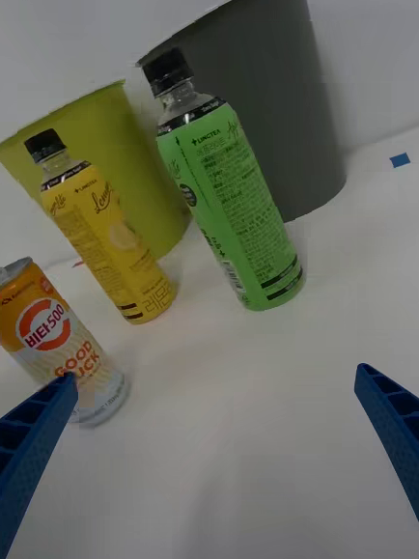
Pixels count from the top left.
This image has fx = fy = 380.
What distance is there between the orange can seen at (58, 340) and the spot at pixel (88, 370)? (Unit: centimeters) 3.3 cm.
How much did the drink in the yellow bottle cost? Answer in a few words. Can't tell from the photo.
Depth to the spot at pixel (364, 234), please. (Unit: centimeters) 35.0 cm.
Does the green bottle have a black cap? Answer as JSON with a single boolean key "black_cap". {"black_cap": true}
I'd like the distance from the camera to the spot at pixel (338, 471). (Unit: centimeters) 18.5 cm.
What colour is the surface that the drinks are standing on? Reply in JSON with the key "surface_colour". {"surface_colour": "white"}
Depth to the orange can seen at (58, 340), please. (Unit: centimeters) 26.7 cm.
